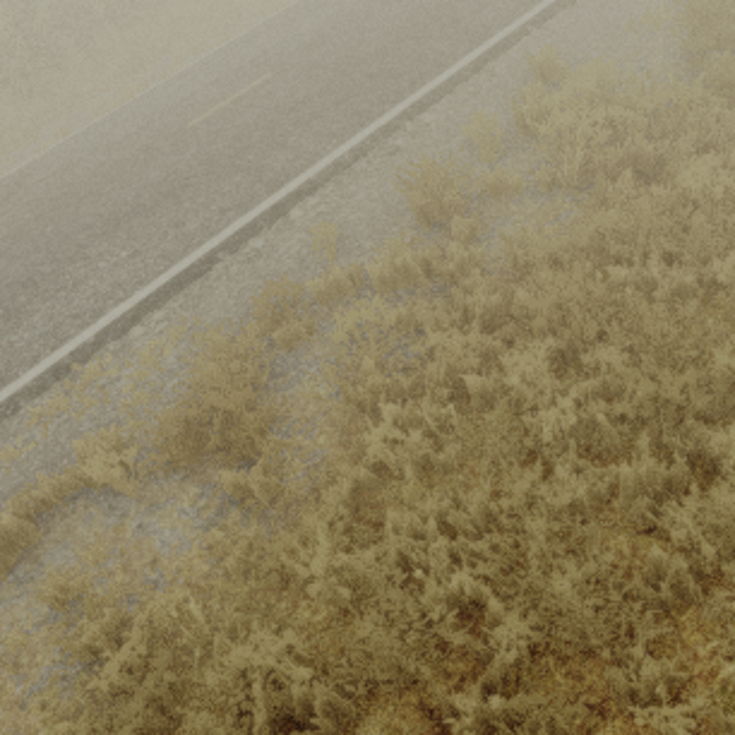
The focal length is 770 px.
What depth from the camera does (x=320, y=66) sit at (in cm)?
1234

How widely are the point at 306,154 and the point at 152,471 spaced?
17.0 feet

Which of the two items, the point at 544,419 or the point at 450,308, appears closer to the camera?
the point at 544,419

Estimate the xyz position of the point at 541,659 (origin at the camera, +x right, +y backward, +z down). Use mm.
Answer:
(993, -4342, 1660)

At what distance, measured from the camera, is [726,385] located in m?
4.93

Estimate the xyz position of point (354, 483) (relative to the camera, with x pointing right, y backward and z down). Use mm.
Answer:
(-93, -5646, 856)

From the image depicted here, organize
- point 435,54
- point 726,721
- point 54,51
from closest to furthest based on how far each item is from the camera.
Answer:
point 726,721
point 435,54
point 54,51

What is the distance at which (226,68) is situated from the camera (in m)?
14.2

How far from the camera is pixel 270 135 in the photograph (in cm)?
1085

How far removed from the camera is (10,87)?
1886 cm

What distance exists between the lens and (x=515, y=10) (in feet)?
37.8

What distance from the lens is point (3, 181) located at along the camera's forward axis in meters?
13.8

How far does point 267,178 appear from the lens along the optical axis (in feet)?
32.3

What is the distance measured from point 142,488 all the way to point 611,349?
3.88 metres

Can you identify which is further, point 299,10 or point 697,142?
point 299,10

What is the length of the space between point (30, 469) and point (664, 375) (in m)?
5.54

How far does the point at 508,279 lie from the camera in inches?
274

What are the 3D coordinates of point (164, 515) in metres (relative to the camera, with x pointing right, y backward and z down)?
(-1.59, -6.06, 1.16)

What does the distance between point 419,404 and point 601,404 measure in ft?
5.14

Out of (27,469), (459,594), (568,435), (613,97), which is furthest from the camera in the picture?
(613,97)

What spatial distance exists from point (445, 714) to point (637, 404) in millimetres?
2232

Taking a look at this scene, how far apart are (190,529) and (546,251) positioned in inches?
143

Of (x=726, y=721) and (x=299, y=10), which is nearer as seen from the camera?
(x=726, y=721)
